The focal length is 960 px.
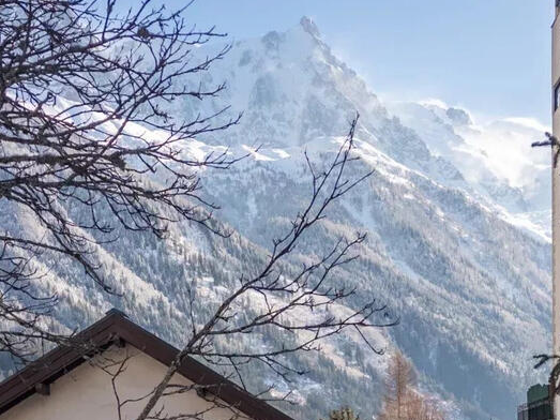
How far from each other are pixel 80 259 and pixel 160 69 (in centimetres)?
122

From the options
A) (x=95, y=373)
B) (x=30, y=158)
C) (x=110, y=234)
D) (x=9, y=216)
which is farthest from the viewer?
(x=95, y=373)

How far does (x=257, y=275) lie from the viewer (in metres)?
5.52

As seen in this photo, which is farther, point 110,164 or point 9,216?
point 9,216

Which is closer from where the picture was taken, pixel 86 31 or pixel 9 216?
pixel 86 31

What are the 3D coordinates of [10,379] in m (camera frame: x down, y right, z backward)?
(2.89, -4.60, -16.25)

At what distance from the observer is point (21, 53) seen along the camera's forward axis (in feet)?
18.9

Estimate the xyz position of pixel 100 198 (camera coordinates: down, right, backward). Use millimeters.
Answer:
(-73, -1276, -6898)

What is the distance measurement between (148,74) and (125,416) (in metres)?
13.1

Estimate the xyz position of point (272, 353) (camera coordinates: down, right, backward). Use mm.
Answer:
(803, -42, -5362)

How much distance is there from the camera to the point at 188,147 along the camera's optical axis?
21.3ft

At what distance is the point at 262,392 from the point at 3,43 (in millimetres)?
2554

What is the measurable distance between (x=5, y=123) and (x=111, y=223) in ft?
6.08

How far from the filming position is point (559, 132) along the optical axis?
31522 millimetres

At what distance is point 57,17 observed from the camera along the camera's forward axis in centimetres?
604

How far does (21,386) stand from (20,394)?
3.87 feet

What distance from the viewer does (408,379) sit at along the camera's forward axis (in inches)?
2832

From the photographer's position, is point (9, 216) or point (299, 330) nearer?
point (299, 330)

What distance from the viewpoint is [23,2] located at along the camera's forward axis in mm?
5770

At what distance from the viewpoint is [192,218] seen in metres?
6.41

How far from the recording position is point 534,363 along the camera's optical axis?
1059 cm

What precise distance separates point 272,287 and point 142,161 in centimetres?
163

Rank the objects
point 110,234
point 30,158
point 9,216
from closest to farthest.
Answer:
point 30,158 → point 110,234 → point 9,216
